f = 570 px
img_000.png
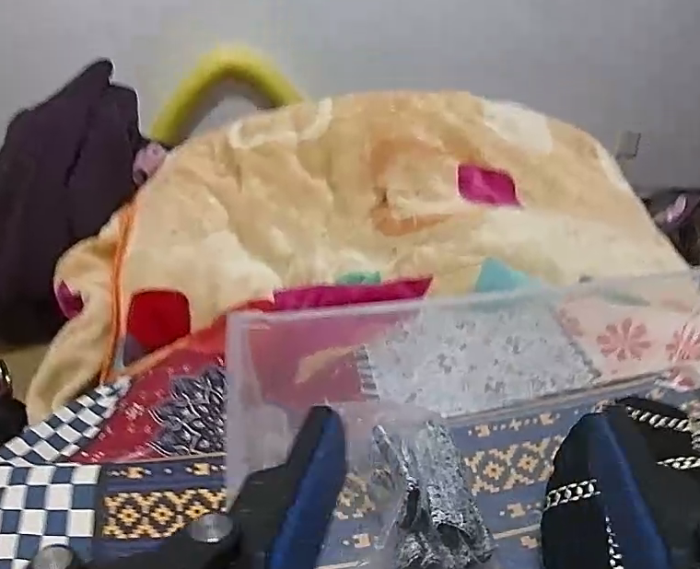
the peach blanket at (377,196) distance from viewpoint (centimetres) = 71
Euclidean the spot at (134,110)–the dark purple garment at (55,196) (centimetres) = 23
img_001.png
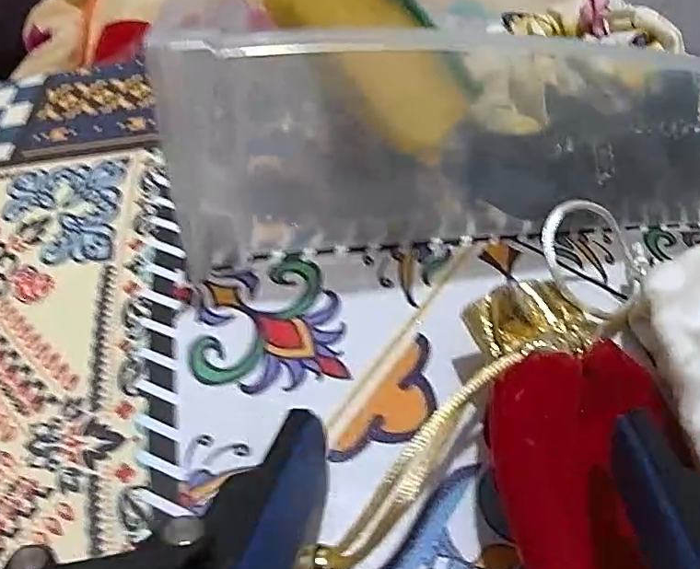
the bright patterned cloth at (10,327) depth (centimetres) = 15
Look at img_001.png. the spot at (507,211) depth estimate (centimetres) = 17
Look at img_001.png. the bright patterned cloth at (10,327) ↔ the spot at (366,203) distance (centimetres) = 12
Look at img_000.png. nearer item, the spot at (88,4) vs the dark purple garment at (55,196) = dark purple garment at (55,196)
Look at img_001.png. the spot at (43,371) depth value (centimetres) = 14
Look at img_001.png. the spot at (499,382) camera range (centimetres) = 12
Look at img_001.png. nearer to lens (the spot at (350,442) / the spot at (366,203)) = spot at (350,442)
